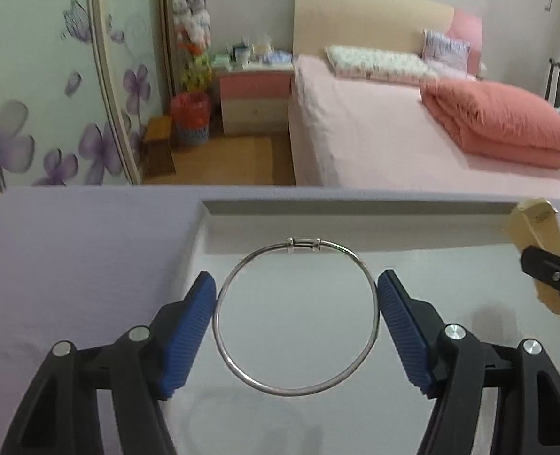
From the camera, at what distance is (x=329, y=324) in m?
0.170

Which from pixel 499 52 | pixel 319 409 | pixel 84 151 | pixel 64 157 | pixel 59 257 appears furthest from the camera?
pixel 499 52

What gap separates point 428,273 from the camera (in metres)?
0.202

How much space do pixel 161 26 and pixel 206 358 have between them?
81.49 inches

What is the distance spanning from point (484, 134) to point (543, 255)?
994 mm

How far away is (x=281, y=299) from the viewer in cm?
18.2

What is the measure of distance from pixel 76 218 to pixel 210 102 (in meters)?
1.633

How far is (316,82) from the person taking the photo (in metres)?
1.348

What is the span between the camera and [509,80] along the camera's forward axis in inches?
67.60

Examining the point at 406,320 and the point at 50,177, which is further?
the point at 50,177

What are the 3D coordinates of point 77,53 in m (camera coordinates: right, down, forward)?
(-0.832, -0.666, 0.784)

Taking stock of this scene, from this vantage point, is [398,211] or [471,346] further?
[398,211]

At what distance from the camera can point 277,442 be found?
126 mm

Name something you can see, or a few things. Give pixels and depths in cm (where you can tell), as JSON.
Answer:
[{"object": "white recessed tray", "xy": [439, 268], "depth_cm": 20.5}, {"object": "watch", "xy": [533, 245]}, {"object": "nightstand", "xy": [251, 99], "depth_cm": 165.7}, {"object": "thin silver bangle", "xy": [251, 381]}, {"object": "floral wardrobe door", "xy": [17, 85]}, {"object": "pink bed", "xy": [392, 132], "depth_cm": 100.7}]

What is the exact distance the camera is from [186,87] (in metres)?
1.731

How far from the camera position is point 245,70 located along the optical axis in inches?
59.95

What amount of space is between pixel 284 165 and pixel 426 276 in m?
1.446

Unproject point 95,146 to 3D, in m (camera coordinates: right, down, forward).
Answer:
(-0.824, -0.336, 1.050)
